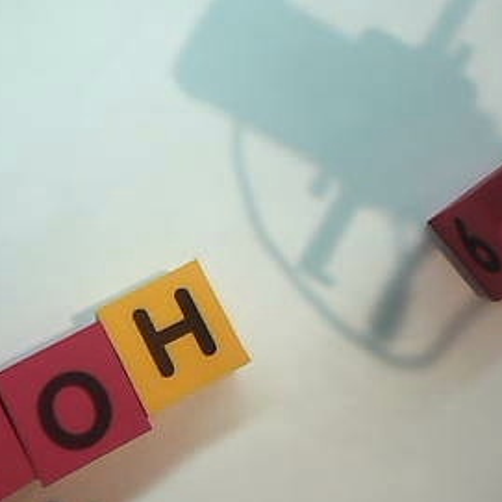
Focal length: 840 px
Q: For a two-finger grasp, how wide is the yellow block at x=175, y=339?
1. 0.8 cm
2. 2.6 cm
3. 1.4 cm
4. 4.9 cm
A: 4. 4.9 cm
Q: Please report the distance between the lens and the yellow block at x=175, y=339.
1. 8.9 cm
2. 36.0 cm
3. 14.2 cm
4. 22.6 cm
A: 2. 36.0 cm
